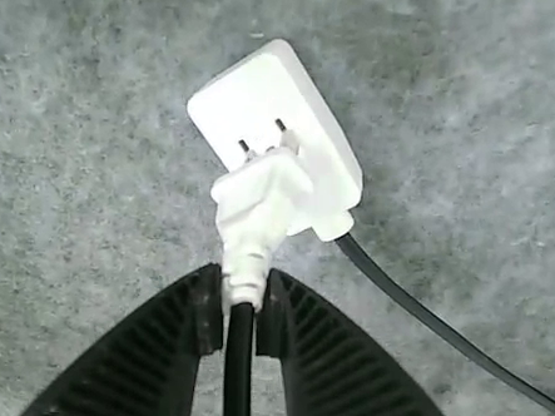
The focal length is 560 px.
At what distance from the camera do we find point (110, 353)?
94mm

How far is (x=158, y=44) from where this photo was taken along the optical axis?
0.162 meters

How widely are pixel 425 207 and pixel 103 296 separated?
0.124m

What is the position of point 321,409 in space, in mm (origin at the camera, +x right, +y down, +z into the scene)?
(7, 31, 88)

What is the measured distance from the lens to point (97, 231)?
201 millimetres

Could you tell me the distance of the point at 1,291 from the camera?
222 mm

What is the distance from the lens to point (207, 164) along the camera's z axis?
0.592 ft

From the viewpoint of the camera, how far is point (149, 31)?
0.528 ft

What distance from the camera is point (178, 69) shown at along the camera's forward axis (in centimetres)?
16.5

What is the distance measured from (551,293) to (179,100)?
0.137 m

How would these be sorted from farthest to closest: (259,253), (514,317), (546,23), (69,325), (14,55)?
(69,325), (514,317), (14,55), (546,23), (259,253)

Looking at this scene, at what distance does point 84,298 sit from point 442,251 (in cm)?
13.4

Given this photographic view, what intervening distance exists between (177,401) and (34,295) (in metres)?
0.149

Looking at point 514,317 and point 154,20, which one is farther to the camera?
point 514,317

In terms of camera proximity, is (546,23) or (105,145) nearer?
(546,23)

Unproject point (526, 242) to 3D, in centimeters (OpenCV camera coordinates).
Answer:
(7.9, 1.1, 18.0)

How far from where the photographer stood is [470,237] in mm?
181

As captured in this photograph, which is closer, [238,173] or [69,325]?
[238,173]

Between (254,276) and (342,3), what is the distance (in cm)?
8.0

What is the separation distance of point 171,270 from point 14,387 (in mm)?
107

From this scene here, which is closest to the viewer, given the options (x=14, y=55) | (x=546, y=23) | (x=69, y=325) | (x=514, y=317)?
(x=546, y=23)

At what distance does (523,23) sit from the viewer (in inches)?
5.76

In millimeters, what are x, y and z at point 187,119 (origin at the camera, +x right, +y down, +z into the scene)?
(-28, -27, 174)
